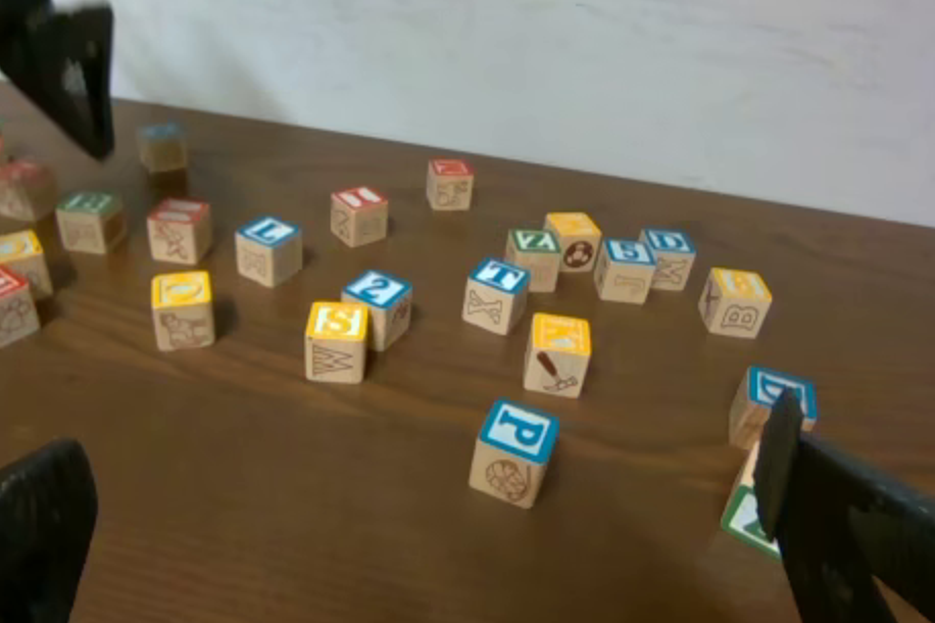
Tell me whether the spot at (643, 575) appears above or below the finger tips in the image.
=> below
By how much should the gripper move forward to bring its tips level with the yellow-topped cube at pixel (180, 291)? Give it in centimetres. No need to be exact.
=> 24
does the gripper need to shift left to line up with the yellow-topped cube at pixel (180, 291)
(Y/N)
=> Y
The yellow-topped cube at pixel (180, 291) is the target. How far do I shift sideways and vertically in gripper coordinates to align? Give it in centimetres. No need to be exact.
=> 13 to the left, 9 down
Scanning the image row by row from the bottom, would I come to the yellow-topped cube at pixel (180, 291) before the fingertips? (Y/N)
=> N
